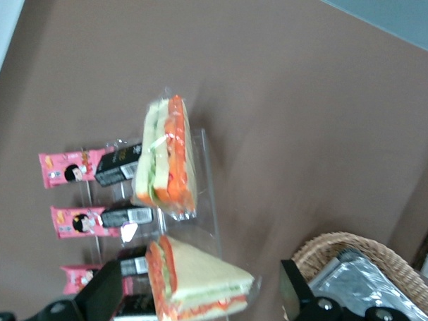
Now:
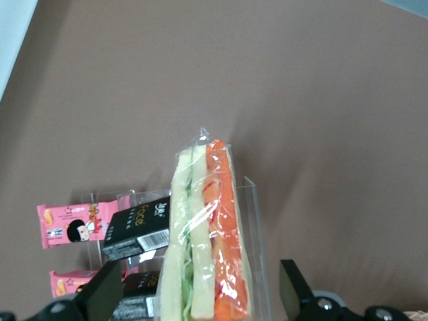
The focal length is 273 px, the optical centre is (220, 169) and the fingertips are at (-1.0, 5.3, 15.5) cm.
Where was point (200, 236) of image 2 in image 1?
[161, 150]
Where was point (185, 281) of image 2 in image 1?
[150, 171]
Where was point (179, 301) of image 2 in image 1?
[146, 179]
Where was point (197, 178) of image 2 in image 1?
[161, 119]
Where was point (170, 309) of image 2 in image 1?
[141, 181]
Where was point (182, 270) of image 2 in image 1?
[149, 166]
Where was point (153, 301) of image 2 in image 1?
[132, 212]
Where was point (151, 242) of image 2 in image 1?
[130, 170]
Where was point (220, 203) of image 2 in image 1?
[175, 132]
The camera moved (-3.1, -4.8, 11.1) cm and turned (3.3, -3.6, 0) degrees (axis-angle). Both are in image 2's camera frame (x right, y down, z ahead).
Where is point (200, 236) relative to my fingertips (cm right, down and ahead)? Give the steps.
Match in image 1: (161, 150)
Lens distortion: small
Corrected for the turn = (161, 150) rotated by (-3.3, 3.6, 0) degrees = (179, 166)
Parallax in y = 166 − 236 = -70 px
Pixels from centre = 166 − 169 = -3 px
Depth = (focal length × move down − pixels from centre × move ahead) / parallax = (273 × (-4.8) − (-3) × 11.1) / (-70) = (-1310.4 − (-33.3)) / (-70) = -1277.1 / (-70) = 18.2 cm
Right of the camera = (x − centre x) × depth / focal length = (200 − 220) × 18.2 / 273 = -1.3 cm
Down from the camera = (y − centre y) × depth / focal length = (236 − 169) × 18.2 / 273 = 4.5 cm
From the fingertips = (right, down, depth) − fingertips = (-1.3, 4.5, 18.2) − (-1.0, 5.3, 15.5) = (-0.3, -0.8, 2.7) cm
Between the fingers? no
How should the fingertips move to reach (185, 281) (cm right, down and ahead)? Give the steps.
Match in image 1: (150, 171)
Lens distortion: small
Corrected for the turn = (150, 171) rotated by (-3.3, 3.6, 0) degrees = (168, 187)
Parallax in y = 187 − 281 = -94 px
Pixels from centre = 187 − 169 = 18 px
Depth = (focal length × move down − pixels from centre × move ahead) / parallax = (273 × (-4.8) − 18 × 11.1) / (-94) = (-1310.4 − 199.8) / (-94) = -1510.2 / (-94) = 16.1 cm
Right of the camera = (x − centre x) × depth / focal length = (185 − 220) × 16.1 / 273 = -2.1 cm
Down from the camera = (y − centre y) × depth / focal length = (281 − 169) × 16.1 / 273 = 6.6 cm
From the fingertips = (right, down, depth) − fingertips = (-2.1, 6.6, 16.1) − (-1.0, 5.3, 15.5) = (-1.1, 1.3, 0.6) cm
Between the fingers? maybe
